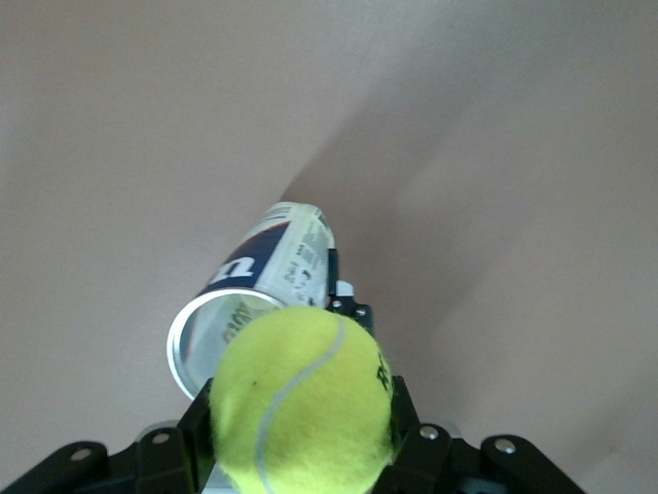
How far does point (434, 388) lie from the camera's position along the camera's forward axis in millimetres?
453

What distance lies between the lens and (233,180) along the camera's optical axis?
1.268 feet

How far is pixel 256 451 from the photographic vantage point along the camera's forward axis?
0.11m

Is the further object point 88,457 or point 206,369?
point 206,369

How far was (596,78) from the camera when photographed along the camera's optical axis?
1.141 ft

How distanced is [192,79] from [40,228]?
22.5cm

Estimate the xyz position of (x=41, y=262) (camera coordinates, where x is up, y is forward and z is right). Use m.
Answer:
(-0.015, 0.419, -0.308)

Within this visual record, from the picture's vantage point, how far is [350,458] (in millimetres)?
111

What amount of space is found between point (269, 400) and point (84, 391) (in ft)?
1.53

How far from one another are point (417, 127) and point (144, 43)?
0.26 meters

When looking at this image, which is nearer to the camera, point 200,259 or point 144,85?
point 144,85

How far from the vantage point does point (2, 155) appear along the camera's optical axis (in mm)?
385

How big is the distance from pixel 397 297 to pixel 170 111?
0.29 metres

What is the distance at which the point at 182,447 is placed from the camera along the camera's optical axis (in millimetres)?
108

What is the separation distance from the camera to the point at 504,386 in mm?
450

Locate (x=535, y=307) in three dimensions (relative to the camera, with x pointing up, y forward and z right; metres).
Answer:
(-0.062, 0.418, 0.215)

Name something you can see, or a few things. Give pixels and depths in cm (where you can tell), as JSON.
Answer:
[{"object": "ball", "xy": [304, 402], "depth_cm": 11.2}, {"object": "can", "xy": [258, 298]}]

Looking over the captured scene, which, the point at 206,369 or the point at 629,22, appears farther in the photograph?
the point at 629,22
